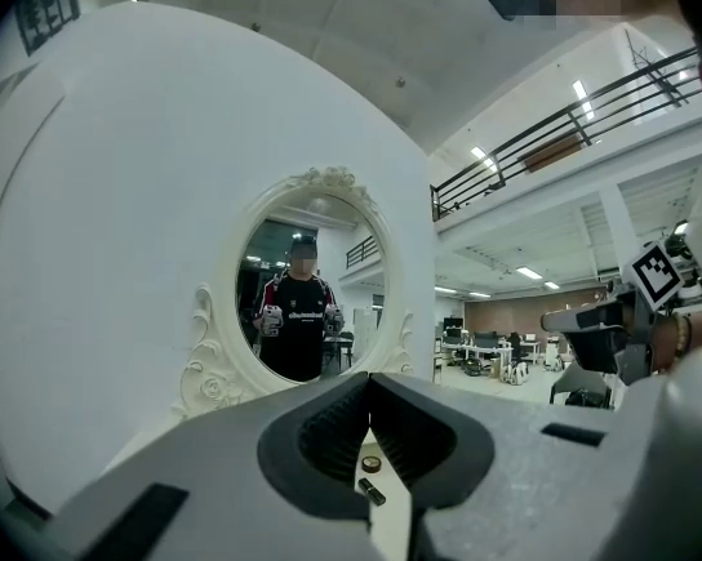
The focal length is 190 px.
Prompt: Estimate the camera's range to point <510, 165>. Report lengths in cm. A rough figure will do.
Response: 199

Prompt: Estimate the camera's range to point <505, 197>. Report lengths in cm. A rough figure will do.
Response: 189

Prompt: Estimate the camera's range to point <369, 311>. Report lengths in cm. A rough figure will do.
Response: 63

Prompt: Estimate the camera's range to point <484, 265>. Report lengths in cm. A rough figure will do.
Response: 345

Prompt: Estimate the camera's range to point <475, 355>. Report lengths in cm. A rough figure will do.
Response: 451

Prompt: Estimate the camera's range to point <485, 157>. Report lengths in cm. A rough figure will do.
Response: 233

